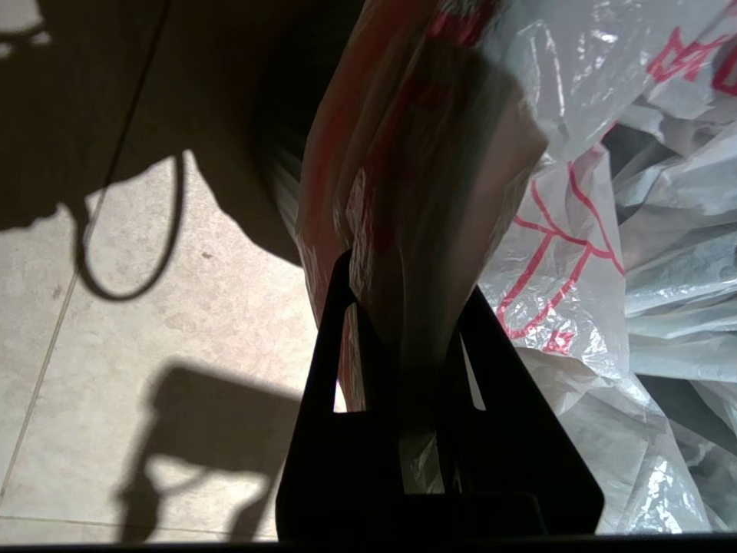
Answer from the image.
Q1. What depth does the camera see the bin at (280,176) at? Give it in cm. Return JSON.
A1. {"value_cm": 35.1}

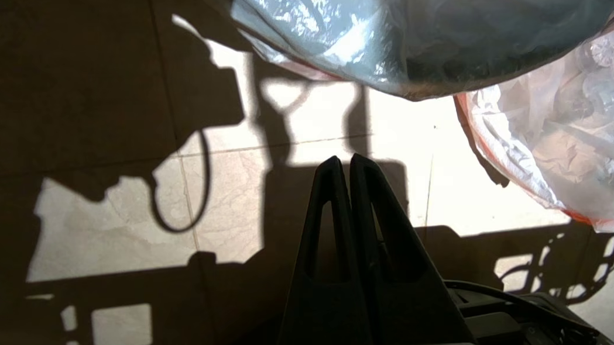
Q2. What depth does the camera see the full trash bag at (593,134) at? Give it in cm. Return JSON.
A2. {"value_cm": 38.0}

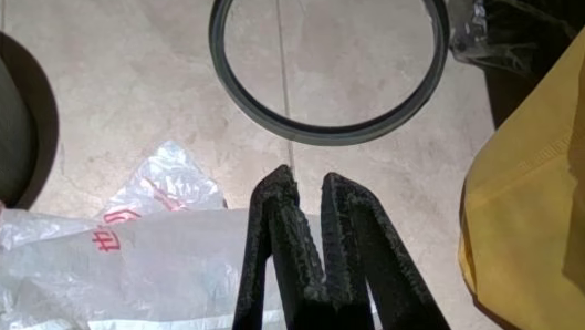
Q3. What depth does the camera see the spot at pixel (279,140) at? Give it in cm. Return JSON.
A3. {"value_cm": 74.1}

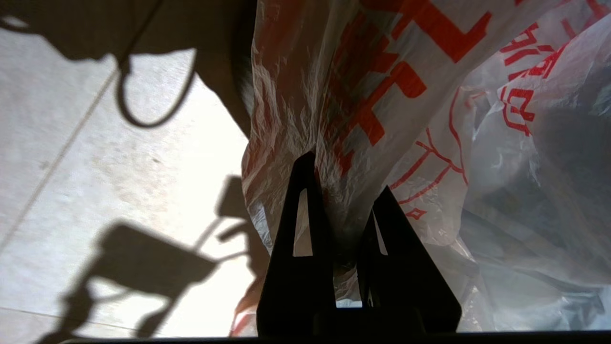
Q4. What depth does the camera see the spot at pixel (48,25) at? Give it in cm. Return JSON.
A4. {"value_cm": 27.1}

